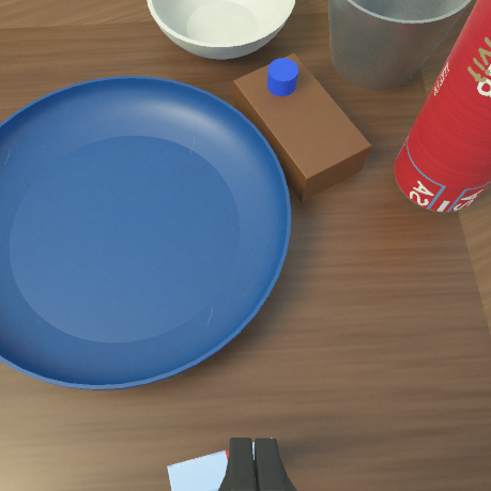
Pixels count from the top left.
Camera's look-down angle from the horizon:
65°
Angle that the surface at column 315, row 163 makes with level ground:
0°
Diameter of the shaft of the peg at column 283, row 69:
0.7 inches
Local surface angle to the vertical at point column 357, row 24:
8°
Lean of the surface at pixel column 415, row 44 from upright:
9°
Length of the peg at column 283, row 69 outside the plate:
0.5 inches
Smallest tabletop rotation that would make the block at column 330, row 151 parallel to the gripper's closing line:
59°
